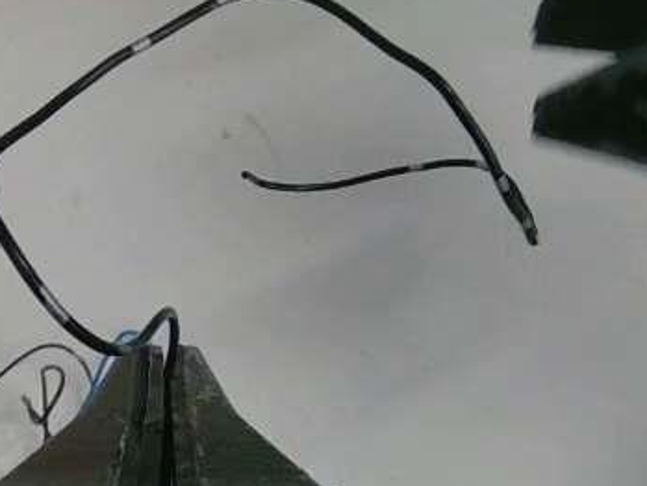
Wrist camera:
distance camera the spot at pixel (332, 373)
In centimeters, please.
34.2 centimeters
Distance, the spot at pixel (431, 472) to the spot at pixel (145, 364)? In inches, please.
9.7 inches
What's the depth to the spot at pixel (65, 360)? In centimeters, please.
29.2 centimeters
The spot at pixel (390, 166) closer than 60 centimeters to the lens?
Yes
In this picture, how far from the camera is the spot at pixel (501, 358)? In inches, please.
15.2 inches
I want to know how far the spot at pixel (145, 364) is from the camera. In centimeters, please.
12.5 centimeters
